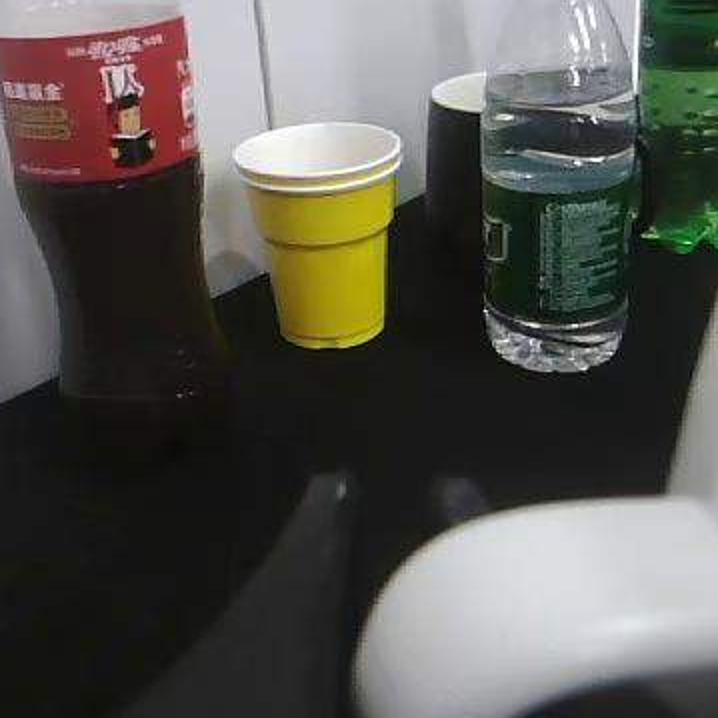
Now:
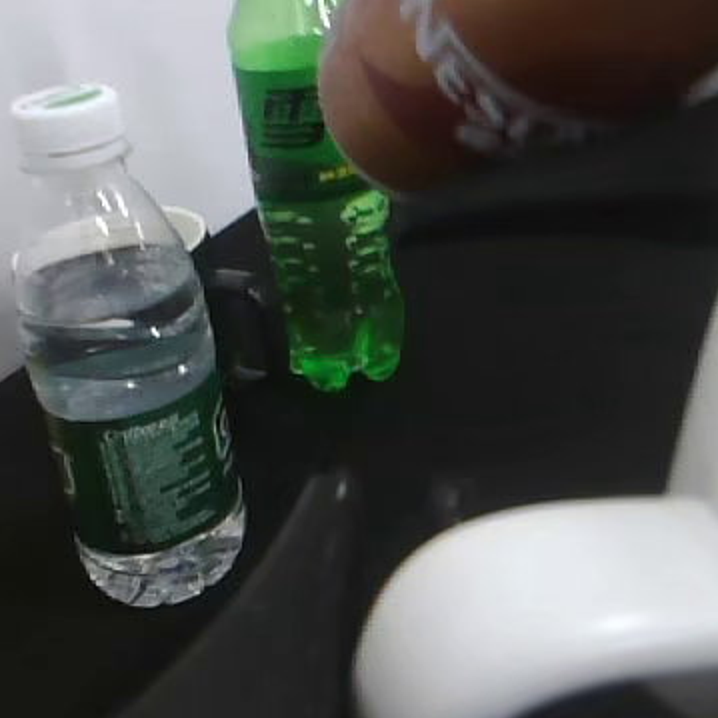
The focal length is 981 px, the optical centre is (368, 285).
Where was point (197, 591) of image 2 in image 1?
[583, 367]
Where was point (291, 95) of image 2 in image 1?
out of view
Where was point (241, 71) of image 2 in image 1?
out of view
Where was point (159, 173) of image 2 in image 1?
hidden
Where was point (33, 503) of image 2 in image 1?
[422, 298]
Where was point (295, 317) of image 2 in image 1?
[657, 178]
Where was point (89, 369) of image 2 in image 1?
[541, 148]
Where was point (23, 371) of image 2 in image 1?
hidden
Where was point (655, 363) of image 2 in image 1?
out of view
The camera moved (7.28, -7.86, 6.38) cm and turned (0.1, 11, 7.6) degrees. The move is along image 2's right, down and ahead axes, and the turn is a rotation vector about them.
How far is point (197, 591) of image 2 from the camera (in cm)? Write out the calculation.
Match in image 1: (583, 367)
Lens distortion: small
Without the rotation = (583, 367) rotated by (-0.1, -11, -7.6) degrees = (401, 351)
Disparity in y = 351 − 591 = -240 px
Pixels from centre = 351 − 285 = 66 px
Depth = (focal length × move down − pixels from centre × move ahead) ÷ disparity = (981 × (-7.86) − 66 × 6.38) ÷ (-240) = (-7710.66 − 421.08) ÷ (-240) = -8131.74 ÷ (-240) = 33.9 cm
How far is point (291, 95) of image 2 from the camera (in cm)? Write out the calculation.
Match in image 1: out of view, so can't triangulate
Estimated depth ≈ 39.3 cm
